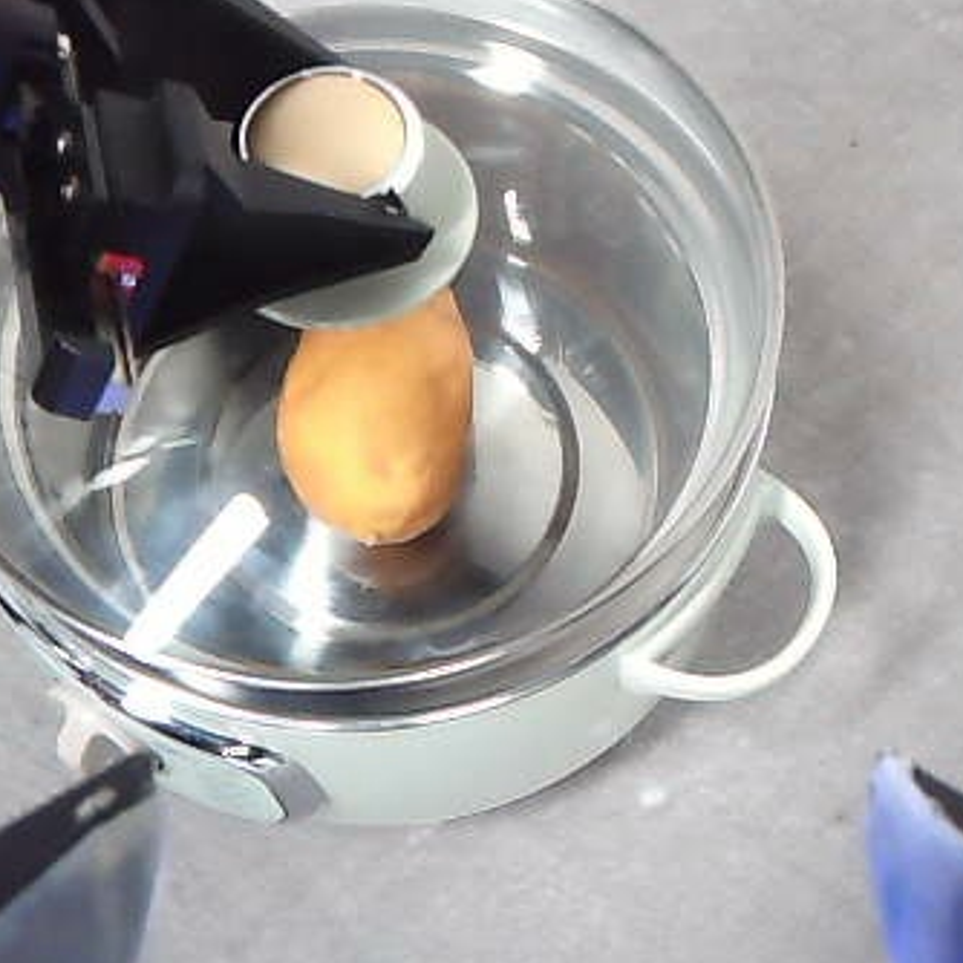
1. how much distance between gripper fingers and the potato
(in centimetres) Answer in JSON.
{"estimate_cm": 28.1}
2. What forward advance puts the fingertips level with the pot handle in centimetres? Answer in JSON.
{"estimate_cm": 20.3}
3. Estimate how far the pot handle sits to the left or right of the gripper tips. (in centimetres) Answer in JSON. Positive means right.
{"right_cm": 3.4}
